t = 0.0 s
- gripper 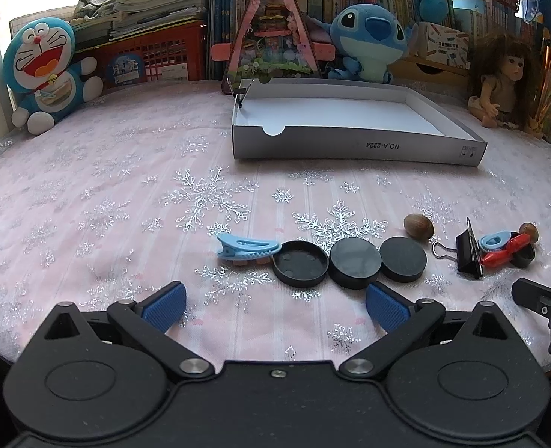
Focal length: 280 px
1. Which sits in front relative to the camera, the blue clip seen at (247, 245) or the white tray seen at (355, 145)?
The blue clip.
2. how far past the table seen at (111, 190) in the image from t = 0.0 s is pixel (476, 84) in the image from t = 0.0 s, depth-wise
23.1 centimetres.
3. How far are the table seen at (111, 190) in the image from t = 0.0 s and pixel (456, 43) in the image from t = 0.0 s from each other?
73.2 centimetres.
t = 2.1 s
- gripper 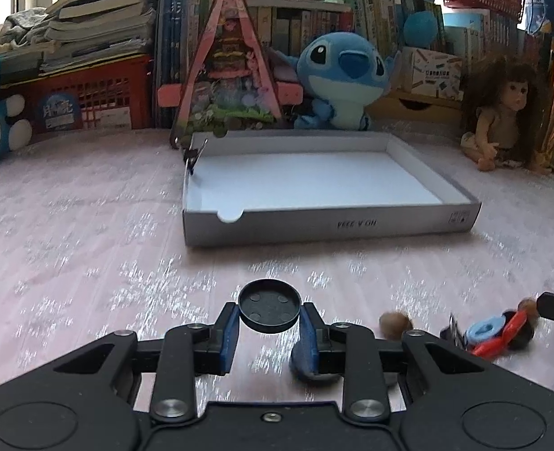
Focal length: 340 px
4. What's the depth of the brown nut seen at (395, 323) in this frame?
20.3 centimetres.
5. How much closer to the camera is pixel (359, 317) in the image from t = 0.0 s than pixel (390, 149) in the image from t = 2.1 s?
35.4 centimetres.
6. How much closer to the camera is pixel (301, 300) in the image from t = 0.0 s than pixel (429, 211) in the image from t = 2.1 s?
14.8 centimetres.
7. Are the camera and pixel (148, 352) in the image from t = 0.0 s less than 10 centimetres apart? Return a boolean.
True
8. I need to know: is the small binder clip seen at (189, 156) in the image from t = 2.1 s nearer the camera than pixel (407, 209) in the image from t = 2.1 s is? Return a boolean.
False
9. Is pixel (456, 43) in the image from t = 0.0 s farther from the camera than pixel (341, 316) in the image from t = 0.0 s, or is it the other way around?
Pixel (456, 43) in the image from t = 0.0 s.
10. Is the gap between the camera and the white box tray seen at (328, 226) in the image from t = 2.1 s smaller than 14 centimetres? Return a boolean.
False
